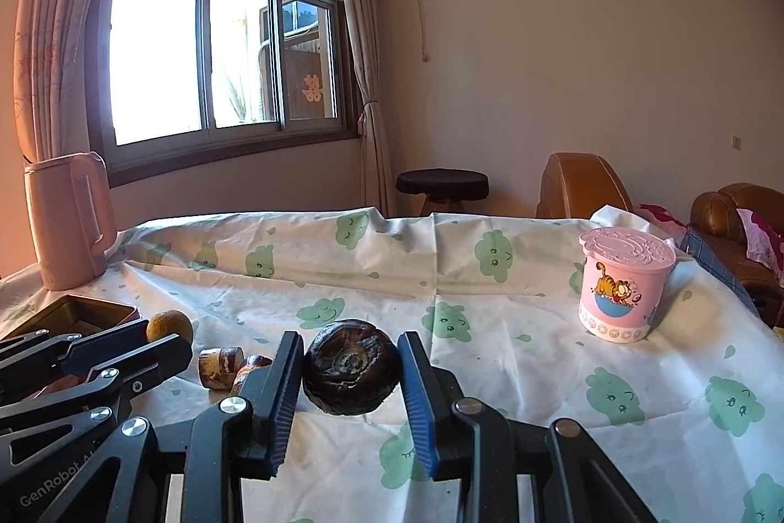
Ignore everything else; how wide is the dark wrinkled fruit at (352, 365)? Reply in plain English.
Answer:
The dark wrinkled fruit at (352, 365) is approximately 3.2 centimetres in width.
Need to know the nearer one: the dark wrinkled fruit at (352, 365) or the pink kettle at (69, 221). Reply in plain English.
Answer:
Weighing the dark wrinkled fruit at (352, 365) against the pink kettle at (69, 221) for camera distance, the nearer is the dark wrinkled fruit.
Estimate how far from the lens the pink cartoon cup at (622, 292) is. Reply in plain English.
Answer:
The camera sees the pink cartoon cup at (622, 292) at a depth of 21.4 centimetres.
